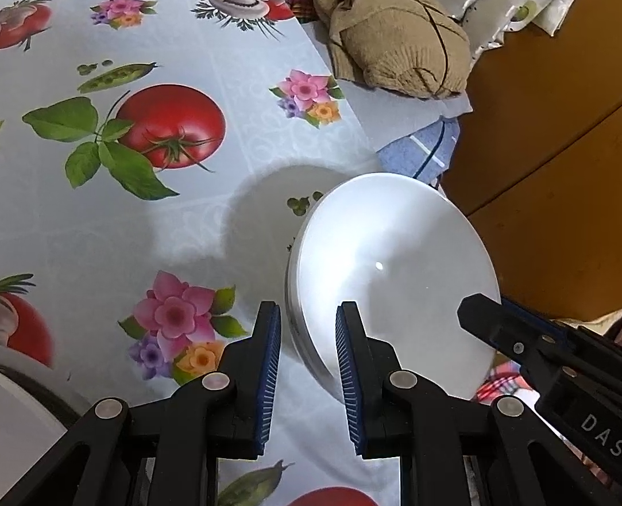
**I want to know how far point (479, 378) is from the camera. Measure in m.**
Around 0.140 metres.

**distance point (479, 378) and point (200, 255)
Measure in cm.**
Roughly 14.6 centimetres in a straight line.

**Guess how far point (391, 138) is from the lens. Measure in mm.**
Estimated at 534 millimetres.

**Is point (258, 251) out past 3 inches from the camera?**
Yep.

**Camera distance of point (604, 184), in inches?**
The camera is 22.2 inches from point (604, 184).

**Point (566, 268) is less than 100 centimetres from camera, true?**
Yep.

